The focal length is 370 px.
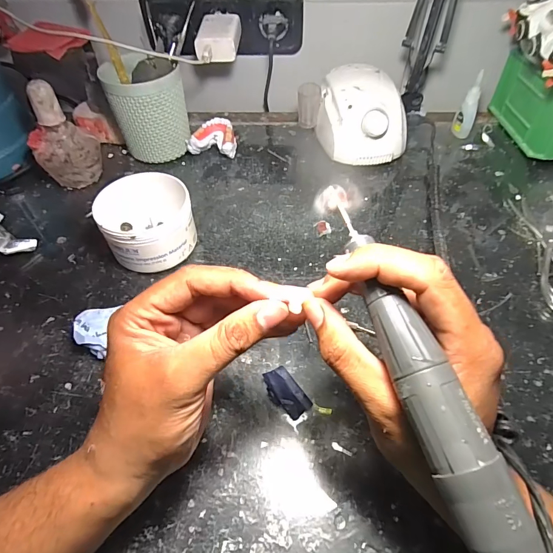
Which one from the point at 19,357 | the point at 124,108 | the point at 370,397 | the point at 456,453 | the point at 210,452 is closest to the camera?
the point at 456,453

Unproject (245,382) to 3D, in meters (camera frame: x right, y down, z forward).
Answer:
(-0.026, 0.089, 0.310)

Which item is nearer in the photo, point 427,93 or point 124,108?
point 124,108

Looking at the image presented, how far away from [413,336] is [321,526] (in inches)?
6.52

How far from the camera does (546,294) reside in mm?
357

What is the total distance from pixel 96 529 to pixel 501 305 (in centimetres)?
36.5

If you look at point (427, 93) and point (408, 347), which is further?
point (427, 93)

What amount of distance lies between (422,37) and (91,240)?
47.4cm

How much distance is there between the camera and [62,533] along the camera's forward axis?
18.3 centimetres

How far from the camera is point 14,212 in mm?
453

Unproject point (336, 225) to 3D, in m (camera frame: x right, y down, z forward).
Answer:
(0.068, -0.058, 0.426)

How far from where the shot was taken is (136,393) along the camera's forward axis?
18.6cm

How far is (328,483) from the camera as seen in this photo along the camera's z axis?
0.264 metres

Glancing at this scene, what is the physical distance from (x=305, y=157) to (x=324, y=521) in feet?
1.389

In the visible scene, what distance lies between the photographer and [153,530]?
0.245 meters

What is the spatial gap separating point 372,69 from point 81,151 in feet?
1.289

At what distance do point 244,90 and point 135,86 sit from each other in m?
0.216

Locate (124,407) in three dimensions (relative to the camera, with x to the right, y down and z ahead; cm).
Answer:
(-7.7, 6.6, 18.8)

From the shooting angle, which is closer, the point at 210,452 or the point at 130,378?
the point at 130,378

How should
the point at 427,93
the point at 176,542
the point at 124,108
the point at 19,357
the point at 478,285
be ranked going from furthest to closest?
the point at 427,93 → the point at 124,108 → the point at 478,285 → the point at 19,357 → the point at 176,542

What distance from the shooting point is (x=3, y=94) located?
1.532 ft

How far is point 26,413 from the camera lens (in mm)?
295

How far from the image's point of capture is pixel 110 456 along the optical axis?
0.624 ft
